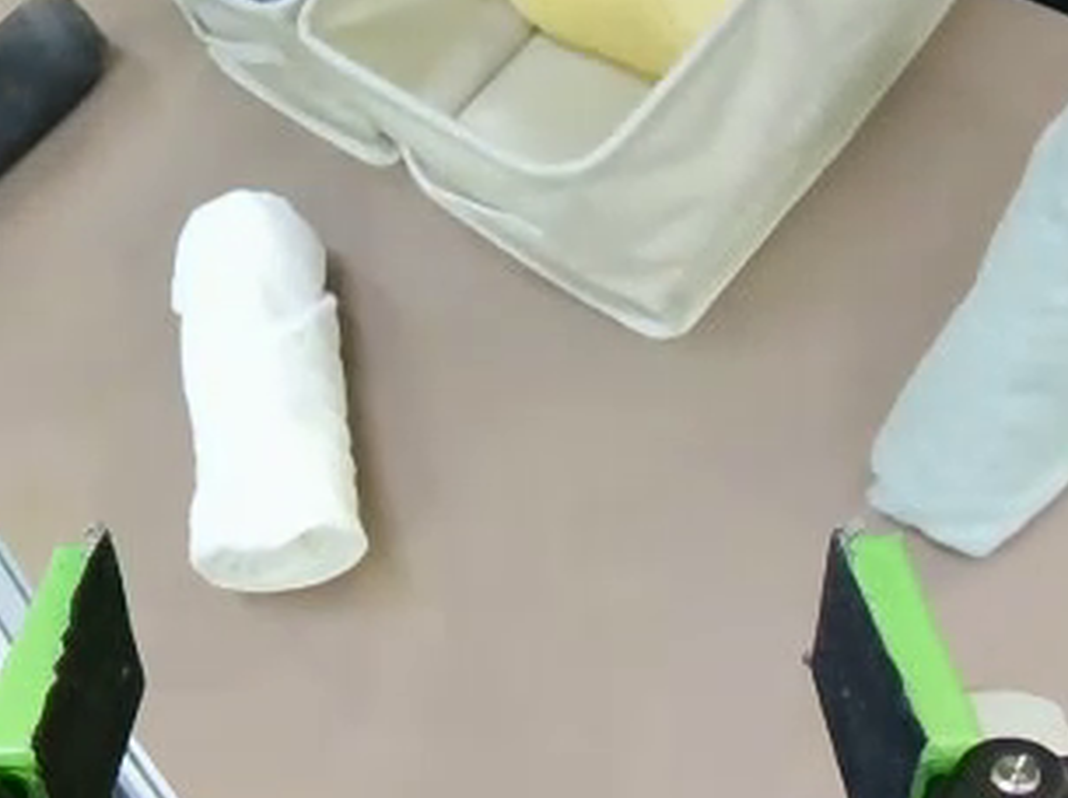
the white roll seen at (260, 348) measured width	0.080 metres
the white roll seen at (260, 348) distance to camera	0.626 metres
